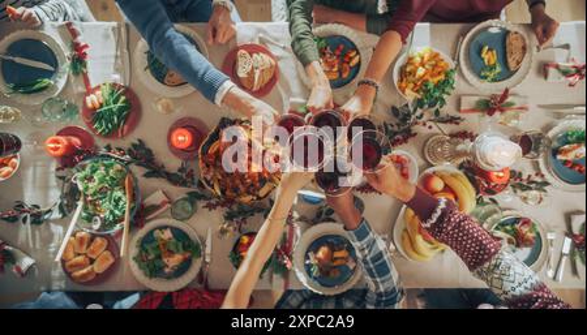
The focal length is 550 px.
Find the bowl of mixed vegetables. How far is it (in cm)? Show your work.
Position in the image: (105, 194)
Edge pixels: (101, 157), (107, 233)
Apparent size = sqrt((107 - 101)^2 + (233 - 157)^2) = 76 px
Real size ≈ 27.3 cm
Depth = focal length * real size / apparent size = 550 * 27.3 / 76 = 197.6 cm
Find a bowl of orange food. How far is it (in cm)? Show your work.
Position in the image: (424, 76)
Edge pixels: (393, 72), (453, 78)
Apparent size = sqrt((453 - 393)^2 + (78 - 72)^2) = 60 px
Real size ≈ 21.8 cm
Depth = focal length * real size / apparent size = 550 * 21.8 / 60 = 199.8 cm
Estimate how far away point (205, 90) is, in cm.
195.2
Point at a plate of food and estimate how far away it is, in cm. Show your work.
Position in the image: (235, 177)
Edge pixels: (213, 131), (260, 200)
Apparent size = sqrt((260 - 213)^2 + (200 - 131)^2) = 83 px
Real size ≈ 28.4 cm
Depth = focal length * real size / apparent size = 550 * 28.4 / 83 = 188.2 cm
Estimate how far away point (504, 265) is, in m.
1.87
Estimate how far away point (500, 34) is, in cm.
200.4
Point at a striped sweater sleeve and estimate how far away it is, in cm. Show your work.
Position in the image: (484, 254)
Edge pixels: (414, 197), (562, 308)
Apparent size = sqrt((562 - 414)^2 + (308 - 197)^2) = 185 px
Real size ≈ 63.6 cm
Depth = focal length * real size / apparent size = 550 * 63.6 / 185 = 189.1 cm
